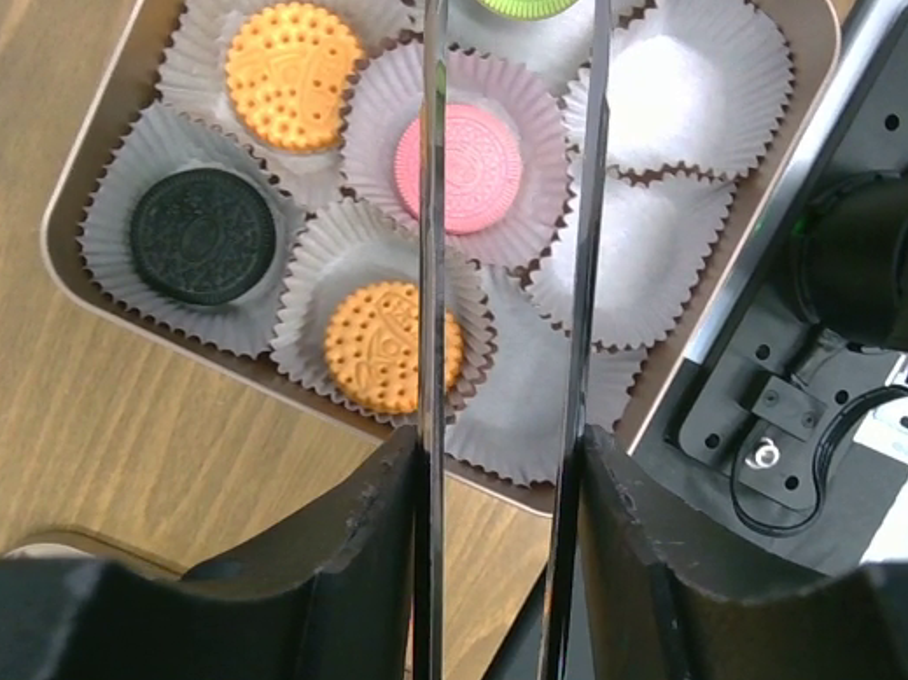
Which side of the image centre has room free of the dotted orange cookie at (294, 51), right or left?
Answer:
Right
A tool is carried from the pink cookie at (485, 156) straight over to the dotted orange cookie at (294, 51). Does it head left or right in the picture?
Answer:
Left
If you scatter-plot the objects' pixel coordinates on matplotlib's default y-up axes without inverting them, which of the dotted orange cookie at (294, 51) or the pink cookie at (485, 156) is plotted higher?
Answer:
The pink cookie
